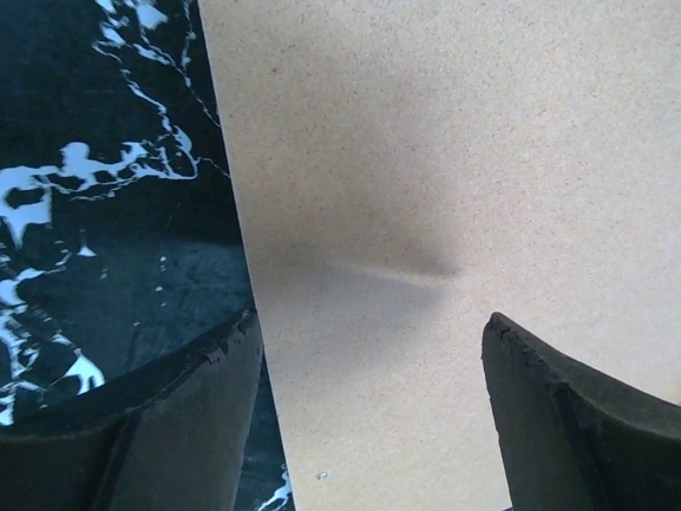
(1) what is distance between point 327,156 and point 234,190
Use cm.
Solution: 2.8
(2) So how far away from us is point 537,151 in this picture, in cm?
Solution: 15.9
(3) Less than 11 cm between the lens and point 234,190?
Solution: no
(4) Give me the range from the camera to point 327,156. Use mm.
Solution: 148
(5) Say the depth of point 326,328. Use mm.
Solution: 181
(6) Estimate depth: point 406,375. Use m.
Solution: 0.204
